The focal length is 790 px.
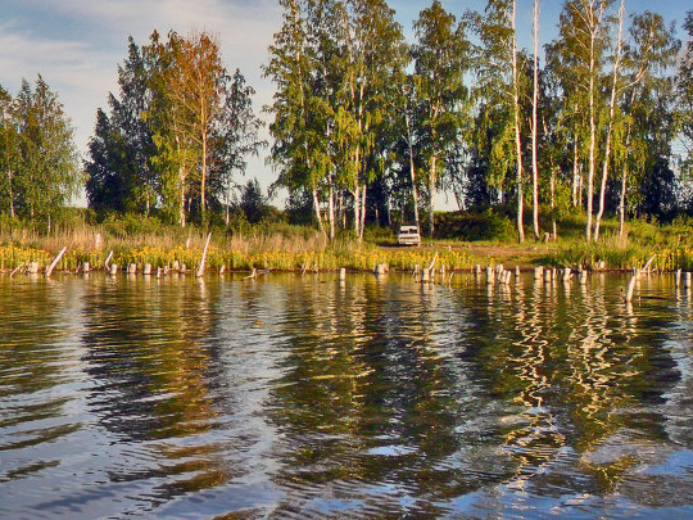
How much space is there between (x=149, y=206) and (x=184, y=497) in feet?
181

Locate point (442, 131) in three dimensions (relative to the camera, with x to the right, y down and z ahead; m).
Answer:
(6.72, -9.03, 54.46)

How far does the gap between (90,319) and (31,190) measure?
42.5m

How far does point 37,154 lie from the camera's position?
6011cm

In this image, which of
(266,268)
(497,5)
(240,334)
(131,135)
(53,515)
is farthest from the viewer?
(131,135)

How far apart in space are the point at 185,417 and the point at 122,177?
59847 millimetres

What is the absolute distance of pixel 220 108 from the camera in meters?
57.3

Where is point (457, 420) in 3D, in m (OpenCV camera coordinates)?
(1.30, 1.85, 9.34)

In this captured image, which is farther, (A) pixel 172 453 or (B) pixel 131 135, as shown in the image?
(B) pixel 131 135

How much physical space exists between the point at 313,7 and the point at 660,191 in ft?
110

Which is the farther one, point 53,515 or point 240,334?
point 240,334

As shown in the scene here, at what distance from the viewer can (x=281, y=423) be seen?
921cm

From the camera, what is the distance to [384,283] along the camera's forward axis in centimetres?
3475

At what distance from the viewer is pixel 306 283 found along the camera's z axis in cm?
3496

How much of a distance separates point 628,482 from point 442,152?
1899 inches

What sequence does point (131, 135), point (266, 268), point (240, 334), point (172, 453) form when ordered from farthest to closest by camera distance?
1. point (131, 135)
2. point (266, 268)
3. point (240, 334)
4. point (172, 453)

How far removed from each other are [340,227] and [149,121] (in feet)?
57.6

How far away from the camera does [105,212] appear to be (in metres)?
63.2

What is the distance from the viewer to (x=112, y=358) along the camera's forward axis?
1406 centimetres

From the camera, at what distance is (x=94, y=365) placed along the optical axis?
1337 cm

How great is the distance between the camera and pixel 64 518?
20.2 feet

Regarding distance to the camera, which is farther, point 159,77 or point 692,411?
point 159,77

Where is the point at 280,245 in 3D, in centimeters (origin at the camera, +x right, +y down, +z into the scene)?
(-349, -83, 4238)
